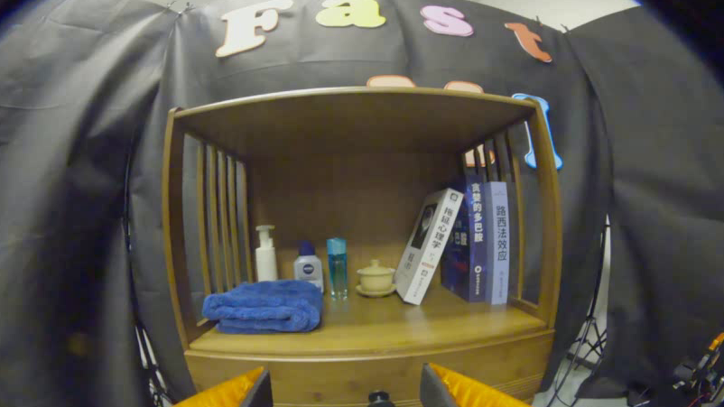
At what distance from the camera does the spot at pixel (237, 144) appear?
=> about 21.3 inches
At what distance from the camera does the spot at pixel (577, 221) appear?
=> about 31.8 inches
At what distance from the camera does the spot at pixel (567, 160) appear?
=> about 32.2 inches
